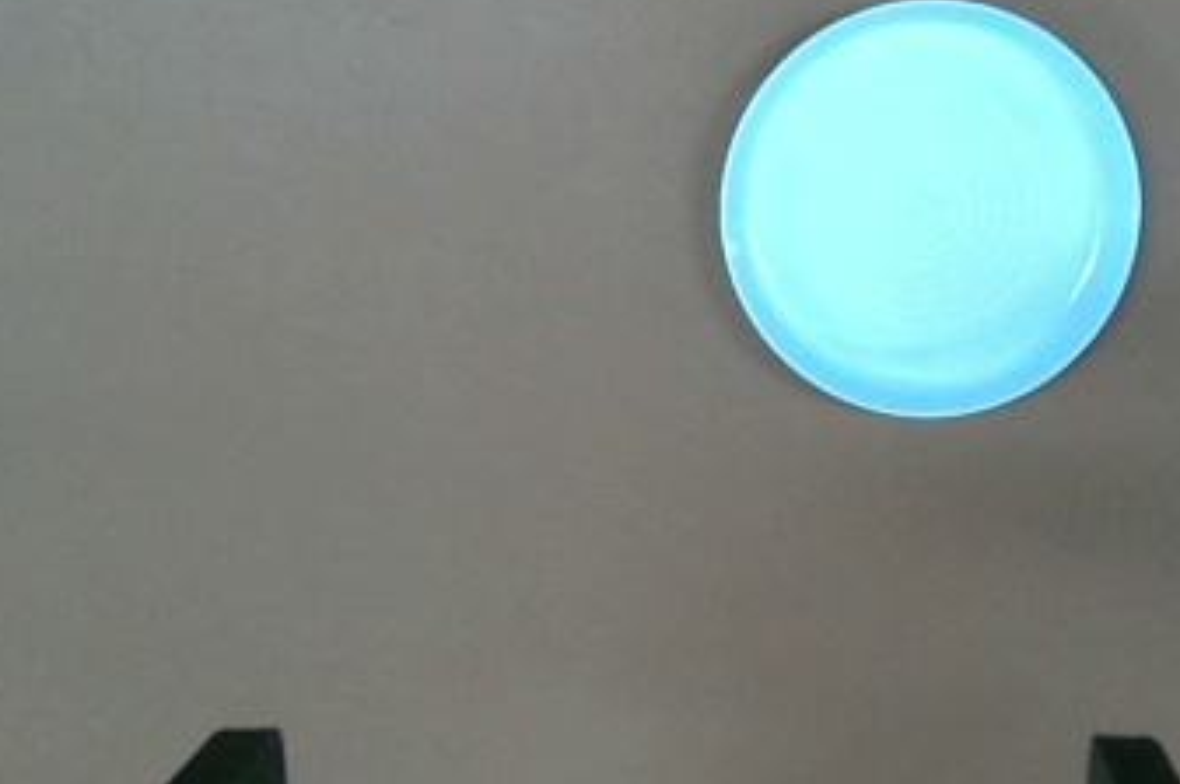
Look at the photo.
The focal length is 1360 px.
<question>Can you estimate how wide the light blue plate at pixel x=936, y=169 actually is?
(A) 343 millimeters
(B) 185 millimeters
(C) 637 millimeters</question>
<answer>(B)</answer>
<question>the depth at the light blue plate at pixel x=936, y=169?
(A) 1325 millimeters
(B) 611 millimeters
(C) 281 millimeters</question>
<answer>(B)</answer>
